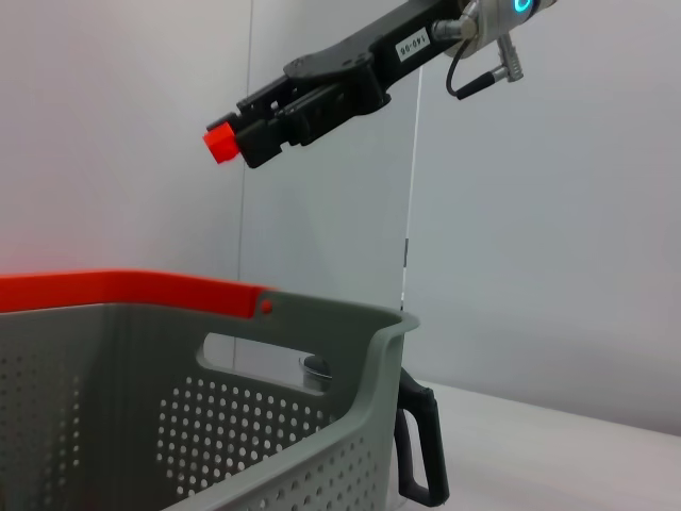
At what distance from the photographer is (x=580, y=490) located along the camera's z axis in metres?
0.615

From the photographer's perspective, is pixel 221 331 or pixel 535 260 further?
pixel 535 260

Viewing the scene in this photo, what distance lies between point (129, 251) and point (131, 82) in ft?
0.421

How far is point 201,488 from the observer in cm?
46.5

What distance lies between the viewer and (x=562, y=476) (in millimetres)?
642

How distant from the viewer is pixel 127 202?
49.9 centimetres

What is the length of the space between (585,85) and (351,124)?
0.308 meters

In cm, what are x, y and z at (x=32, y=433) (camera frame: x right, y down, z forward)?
(-19.9, 11.5, 43.2)

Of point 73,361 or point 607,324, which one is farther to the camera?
point 607,324

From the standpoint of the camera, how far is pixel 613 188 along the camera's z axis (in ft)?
2.699

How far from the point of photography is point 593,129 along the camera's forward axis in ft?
2.725

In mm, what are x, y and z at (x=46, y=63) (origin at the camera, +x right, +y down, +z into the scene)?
(-189, -130, 432)

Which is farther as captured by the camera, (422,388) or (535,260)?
(535,260)

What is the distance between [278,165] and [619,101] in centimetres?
45.2

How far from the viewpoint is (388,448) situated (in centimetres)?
35.4

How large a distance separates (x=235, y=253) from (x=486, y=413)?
396 millimetres

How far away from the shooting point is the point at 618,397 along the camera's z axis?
2.723 ft

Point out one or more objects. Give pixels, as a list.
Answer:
- small red block (221,141)
